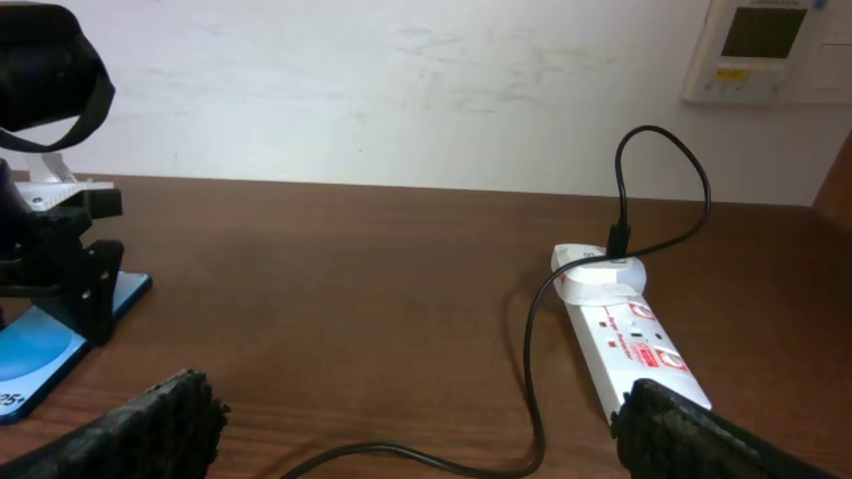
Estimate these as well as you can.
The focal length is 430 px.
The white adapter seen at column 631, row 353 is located 26.9 centimeters from the end effector's fingertips.
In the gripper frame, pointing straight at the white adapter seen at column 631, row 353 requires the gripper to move down.
